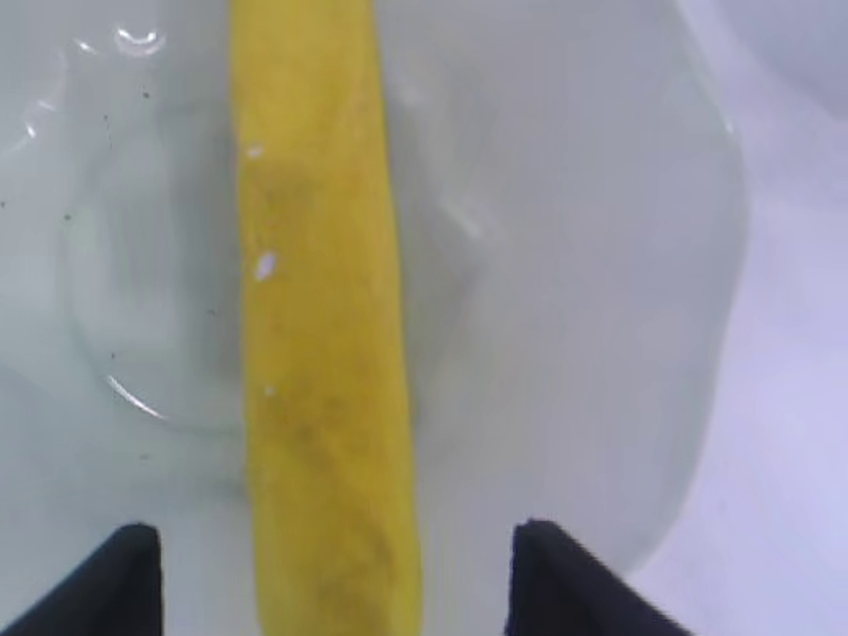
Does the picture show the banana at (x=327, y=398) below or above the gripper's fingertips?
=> Above.
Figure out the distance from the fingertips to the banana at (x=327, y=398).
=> ~5.8 cm.
